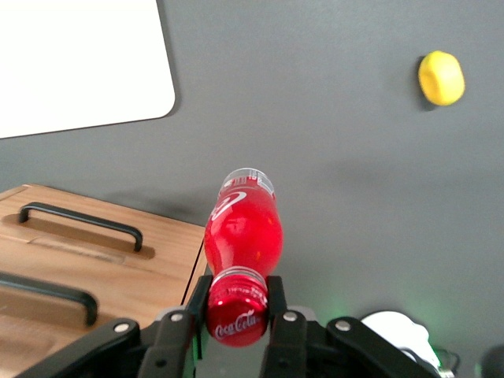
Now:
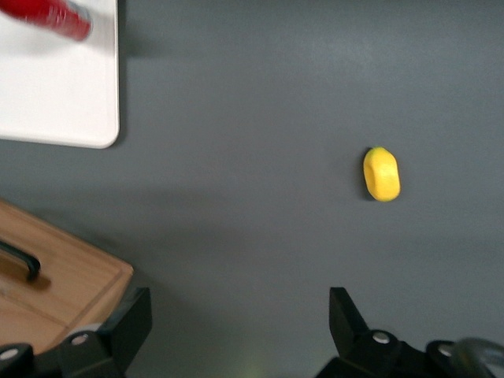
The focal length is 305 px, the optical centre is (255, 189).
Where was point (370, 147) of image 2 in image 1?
[424, 55]
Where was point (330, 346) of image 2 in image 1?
[411, 264]
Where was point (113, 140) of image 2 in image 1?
[171, 107]
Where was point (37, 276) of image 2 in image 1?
[141, 246]
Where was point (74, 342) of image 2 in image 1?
on the gripper
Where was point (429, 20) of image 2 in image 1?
out of view
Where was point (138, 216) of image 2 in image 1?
[208, 179]
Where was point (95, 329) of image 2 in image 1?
on the gripper
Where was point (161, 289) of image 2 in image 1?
hidden
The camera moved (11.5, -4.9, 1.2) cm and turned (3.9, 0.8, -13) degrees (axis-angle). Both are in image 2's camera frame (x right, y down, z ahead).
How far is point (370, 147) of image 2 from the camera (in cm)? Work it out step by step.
In image 1: (424, 55)
Lens distortion: small
With the camera's turn undone = (424, 55) rotated by (-3.9, -0.8, 13) degrees = (437, 119)
Shift in x = 437 - 370 = 67 px
Pixels from centre = 437 - 255 = 182 px
Depth = (focal length · move right - pixels from centre · move ahead) / shift = (305 · 11.5 - 182 · 1.2) / 67 = (3507.5 - 218.4) / 67 = 3289.1 / 67 = 49.1 cm
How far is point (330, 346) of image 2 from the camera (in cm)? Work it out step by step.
In image 1: (411, 264)
Lens distortion: small
With the camera's turn undone = (411, 264) rotated by (-3.9, -0.8, 13) degrees = (386, 319)
Shift in x = 386 - 330 = 56 px
Pixels from centre = 386 - 255 = 131 px
Depth = (focal length · move right - pixels from centre · move ahead) / shift = (305 · 11.5 - 131 · 1.2) / 56 = (3507.5 - 157.2) / 56 = 3350.3 / 56 = 59.8 cm
